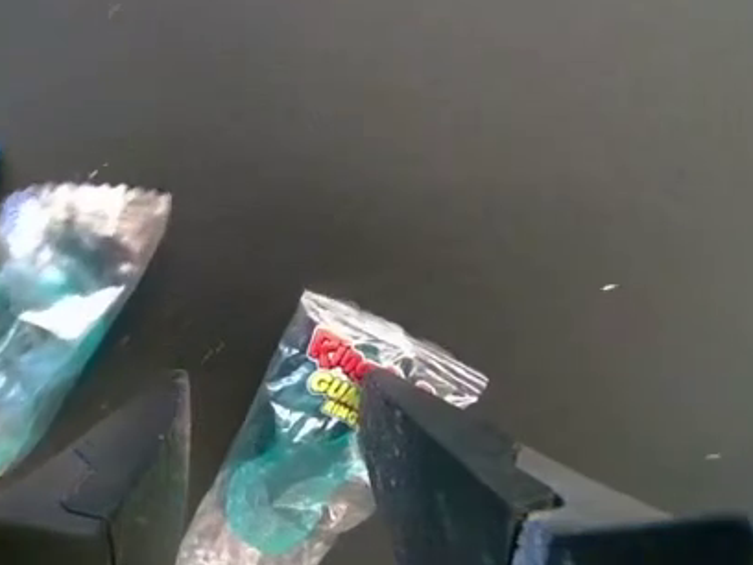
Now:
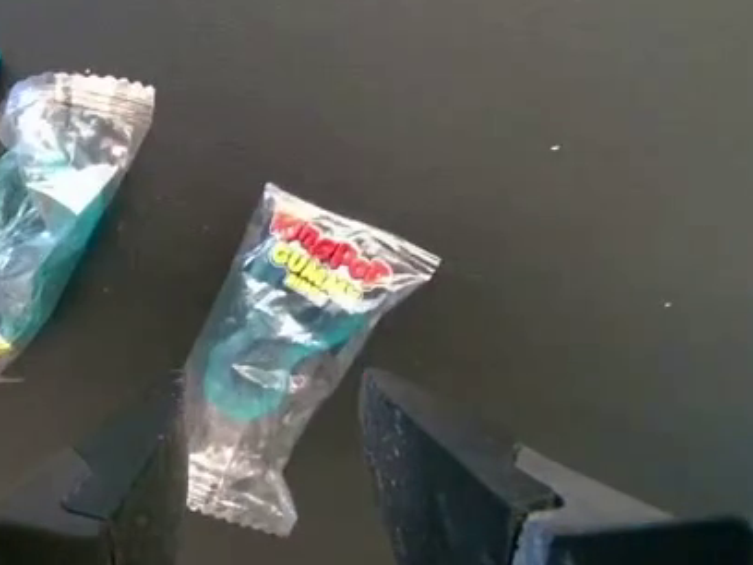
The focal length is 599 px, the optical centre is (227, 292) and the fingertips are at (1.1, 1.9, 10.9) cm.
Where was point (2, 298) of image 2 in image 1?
out of view
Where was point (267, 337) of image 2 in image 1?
[301, 469]
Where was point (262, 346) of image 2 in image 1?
[296, 483]
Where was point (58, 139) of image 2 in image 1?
[56, 258]
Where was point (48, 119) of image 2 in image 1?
[47, 237]
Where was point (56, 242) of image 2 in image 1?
[50, 372]
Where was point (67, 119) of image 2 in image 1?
[68, 237]
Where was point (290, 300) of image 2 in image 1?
[327, 429]
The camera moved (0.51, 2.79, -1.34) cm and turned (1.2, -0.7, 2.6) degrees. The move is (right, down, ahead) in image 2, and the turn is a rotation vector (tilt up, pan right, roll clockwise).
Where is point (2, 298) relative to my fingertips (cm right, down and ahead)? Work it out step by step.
Match in image 1: out of view, so can't triangulate
Depth by eye: about 12.1 cm
Right of the camera = (x - centre x) * depth / focal length = (2 - 227) * 12.1 / 599 = -4.5 cm
Down from the camera = (y - centre y) * depth / focal length = (298 - 292) * 12.1 / 599 = 0.1 cm
Offset = (right, down, depth) - fingertips = (-4.5, 0.1, 12.1) - (1.1, 1.9, 10.9) = (-5.6, -1.8, 1.2) cm
Between the fingers? no
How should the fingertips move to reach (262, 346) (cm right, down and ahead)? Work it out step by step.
Match in image 1: (296, 483)
Lens distortion: small
With the camera's turn undone = (296, 483) rotated by (-1.2, 0.7, -2.6) degrees = (313, 494)
Parallax in y = 494 - 346 = 148 px
Pixels from centre = 494 - 292 = 202 px
Depth = (focal length * move down - pixels from centre * move ahead) / parallax = (599 * 2.79 - 202 * (-1.34)) / 148 = (1671.21 - (-270.68)) / 148 = 1941.89 / 148 = 13.1 cm
Right of the camera = (x - centre x) * depth / focal length = (262 - 227) * 13.1 / 599 = 0.8 cm
Down from the camera = (y - centre y) * depth / focal length = (346 - 292) * 13.1 / 599 = 1.2 cm
Offset = (right, down, depth) - fingertips = (0.8, 1.2, 13.1) - (1.1, 1.9, 10.9) = (-0.3, -0.7, 2.2) cm
Between the fingers? no
